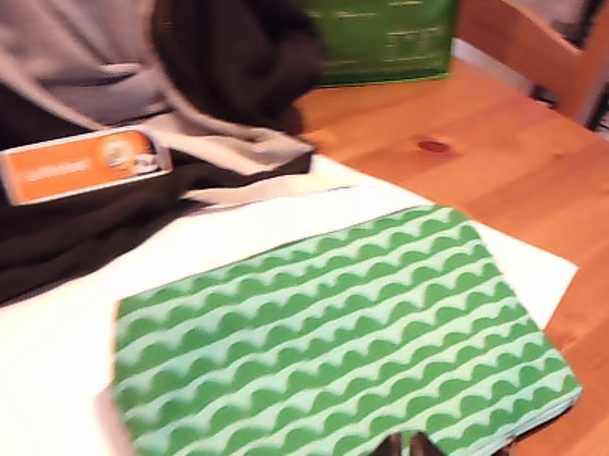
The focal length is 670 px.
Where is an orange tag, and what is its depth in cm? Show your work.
Pixel: (81, 163)
Endpoints: (77, 135), (89, 192)
Apparent span = √((89 − 77)² + (192 − 135)²) = 58 px
Real span ≈ 3.8 cm
Depth = focal length × real span ÷ apparent span = 670 × 3.8 ÷ 58 = 43.9 cm
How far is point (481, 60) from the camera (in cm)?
80.1
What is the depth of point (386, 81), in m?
0.65
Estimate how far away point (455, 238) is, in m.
0.39
